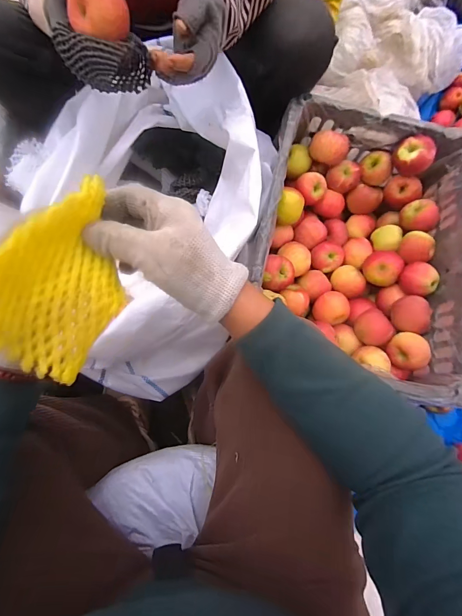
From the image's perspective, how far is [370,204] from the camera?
694 millimetres

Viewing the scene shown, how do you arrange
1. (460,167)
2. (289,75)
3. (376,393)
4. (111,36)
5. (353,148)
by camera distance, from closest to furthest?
(376,393) → (111,36) → (289,75) → (460,167) → (353,148)

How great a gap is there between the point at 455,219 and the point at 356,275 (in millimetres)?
186

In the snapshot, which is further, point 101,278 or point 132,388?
point 132,388

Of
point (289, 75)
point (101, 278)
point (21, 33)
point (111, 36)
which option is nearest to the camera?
point (101, 278)

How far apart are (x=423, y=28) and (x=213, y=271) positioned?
1.103m

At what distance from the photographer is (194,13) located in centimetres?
36.1

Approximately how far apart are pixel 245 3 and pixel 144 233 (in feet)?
1.468

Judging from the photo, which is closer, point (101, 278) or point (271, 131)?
point (101, 278)

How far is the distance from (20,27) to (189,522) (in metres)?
0.731

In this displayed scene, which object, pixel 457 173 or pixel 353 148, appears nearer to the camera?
pixel 457 173

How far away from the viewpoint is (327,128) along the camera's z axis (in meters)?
0.647

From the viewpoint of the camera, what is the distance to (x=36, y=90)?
0.488 meters

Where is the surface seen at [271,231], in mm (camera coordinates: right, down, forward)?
(62, -123, 521)

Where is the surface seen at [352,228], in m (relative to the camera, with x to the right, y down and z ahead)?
(0.259, -0.173, 0.721)

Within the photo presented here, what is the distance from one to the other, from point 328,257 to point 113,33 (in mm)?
496

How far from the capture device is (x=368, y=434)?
255mm

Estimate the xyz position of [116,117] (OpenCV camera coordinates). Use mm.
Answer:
(-208, -344, 566)

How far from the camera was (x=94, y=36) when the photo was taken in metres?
0.336

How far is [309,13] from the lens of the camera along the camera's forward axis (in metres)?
0.465

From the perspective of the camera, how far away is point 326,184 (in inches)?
25.78

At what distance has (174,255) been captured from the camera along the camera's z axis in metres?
0.218

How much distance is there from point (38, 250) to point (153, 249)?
0.229ft
